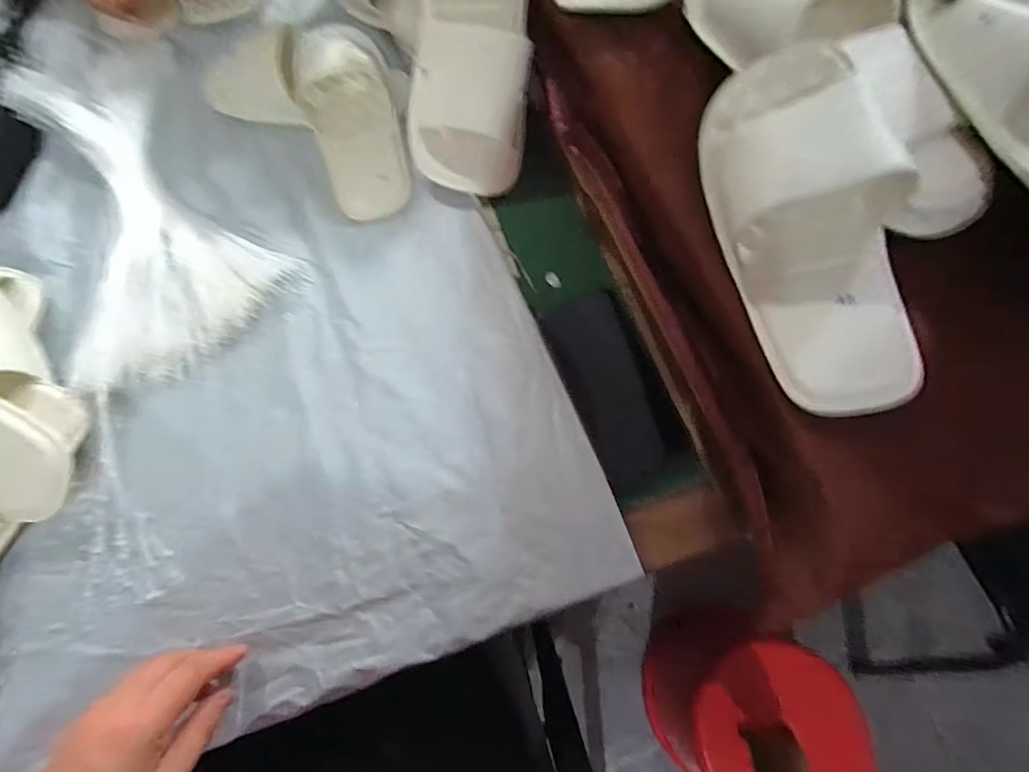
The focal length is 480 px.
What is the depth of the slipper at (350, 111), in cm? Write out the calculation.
Opposite edges: (314, 26), (392, 216)
Real size across the view ≈ 21.5 cm
Apparent size = √((392 − 314)² + (216 − 26)²) = 205 px
Distance = focal length × real size / apparent size = 480 × 21.5 / 205 = 50.3 cm
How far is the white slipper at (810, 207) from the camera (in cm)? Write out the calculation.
Opposite edges: (765, 56), (893, 409)
Real size across the view ≈ 23.3 cm
Apparent size = √((893 − 765)² + (409 − 56)²) = 375 px
Distance = focal length × real size / apparent size = 480 × 23.3 / 375 = 29.8 cm
